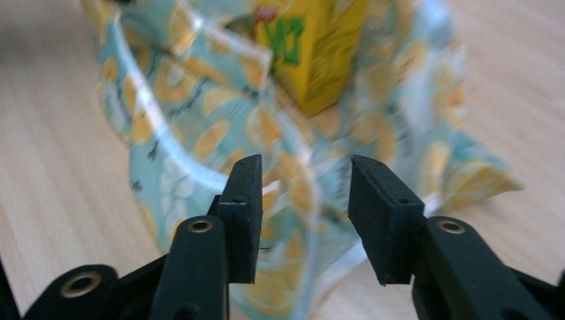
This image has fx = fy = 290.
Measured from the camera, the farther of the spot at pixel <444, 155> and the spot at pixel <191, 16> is the spot at pixel <191, 16>.
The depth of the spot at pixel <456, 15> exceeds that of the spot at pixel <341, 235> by 15.1 centimeters.
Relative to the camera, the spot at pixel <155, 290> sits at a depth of 6.5 centimeters.
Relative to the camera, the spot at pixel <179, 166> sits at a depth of 16.2 centimeters.
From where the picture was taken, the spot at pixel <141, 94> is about 16.8 centimeters away.
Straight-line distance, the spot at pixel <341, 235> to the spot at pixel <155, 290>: 11.8 centimeters.
